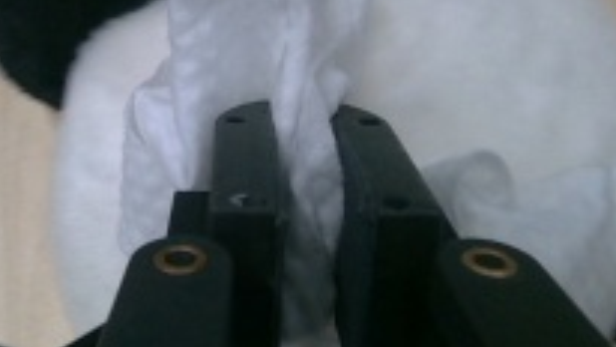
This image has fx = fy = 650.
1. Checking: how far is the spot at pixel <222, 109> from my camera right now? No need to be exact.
The spot at pixel <222, 109> sits about 10cm away.
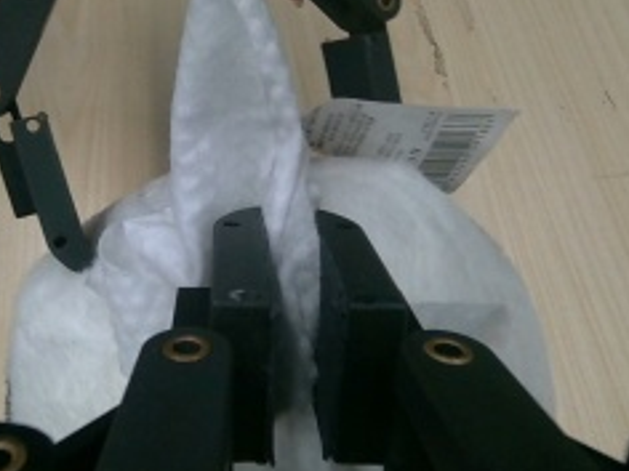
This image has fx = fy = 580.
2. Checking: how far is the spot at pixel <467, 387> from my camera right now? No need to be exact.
The spot at pixel <467, 387> sits about 7cm away.
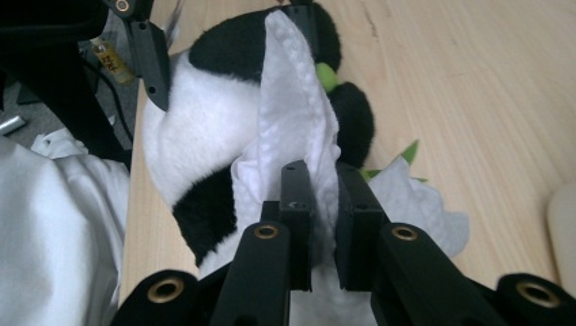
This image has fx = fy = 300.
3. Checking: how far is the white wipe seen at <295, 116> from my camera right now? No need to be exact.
The white wipe seen at <295, 116> sits about 10cm away.
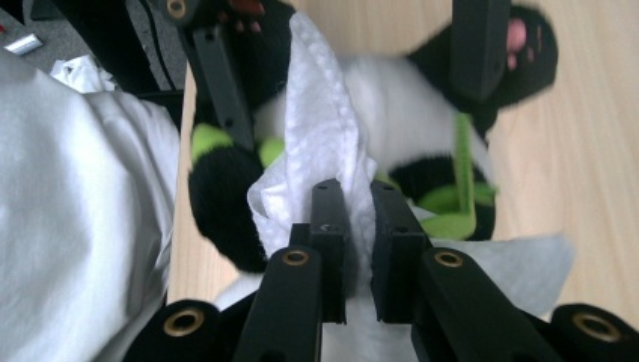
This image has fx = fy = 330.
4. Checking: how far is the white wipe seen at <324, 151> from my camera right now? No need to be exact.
The white wipe seen at <324, 151> sits about 9cm away.
